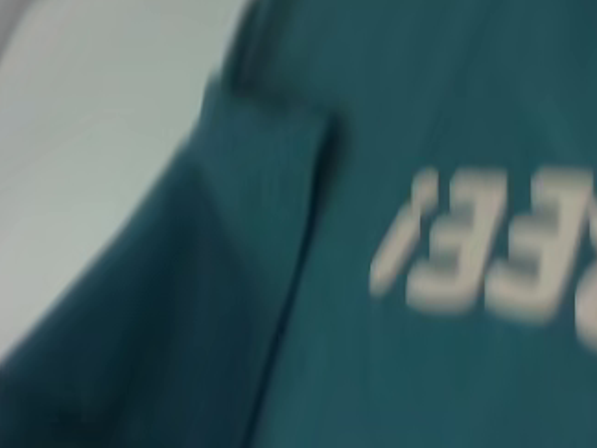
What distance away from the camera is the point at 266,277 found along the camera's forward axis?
510 mm

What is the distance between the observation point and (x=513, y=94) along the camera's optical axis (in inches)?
17.54

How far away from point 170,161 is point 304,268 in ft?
0.477

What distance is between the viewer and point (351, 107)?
0.523 meters

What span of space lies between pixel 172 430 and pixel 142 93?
25.8 cm

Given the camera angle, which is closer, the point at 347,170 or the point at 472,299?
the point at 472,299

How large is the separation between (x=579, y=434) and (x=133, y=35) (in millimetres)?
476

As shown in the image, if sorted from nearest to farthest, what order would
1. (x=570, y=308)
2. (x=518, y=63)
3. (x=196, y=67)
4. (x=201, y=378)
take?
(x=570, y=308), (x=518, y=63), (x=201, y=378), (x=196, y=67)

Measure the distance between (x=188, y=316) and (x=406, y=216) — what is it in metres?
0.133

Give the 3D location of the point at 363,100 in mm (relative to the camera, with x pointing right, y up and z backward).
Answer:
(31, 58, -519)

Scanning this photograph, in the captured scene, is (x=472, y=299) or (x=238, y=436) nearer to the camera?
(x=472, y=299)

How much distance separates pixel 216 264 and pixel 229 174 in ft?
0.166

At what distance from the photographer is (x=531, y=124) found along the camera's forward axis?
431 mm

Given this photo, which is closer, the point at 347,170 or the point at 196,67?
the point at 347,170

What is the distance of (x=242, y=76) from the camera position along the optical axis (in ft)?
1.986

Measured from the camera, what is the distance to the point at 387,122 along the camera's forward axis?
19.64 inches

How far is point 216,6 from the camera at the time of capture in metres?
0.676

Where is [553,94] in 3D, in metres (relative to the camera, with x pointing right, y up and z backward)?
(0.099, 0.050, -0.428)

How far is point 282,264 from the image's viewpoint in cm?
50.6

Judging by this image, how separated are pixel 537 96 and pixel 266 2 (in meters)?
0.228

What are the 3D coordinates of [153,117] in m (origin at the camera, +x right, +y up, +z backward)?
(-0.086, 0.064, -0.671)

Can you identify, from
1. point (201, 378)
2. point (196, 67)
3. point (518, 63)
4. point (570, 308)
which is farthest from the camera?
point (196, 67)

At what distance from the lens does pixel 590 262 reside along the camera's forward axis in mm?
381
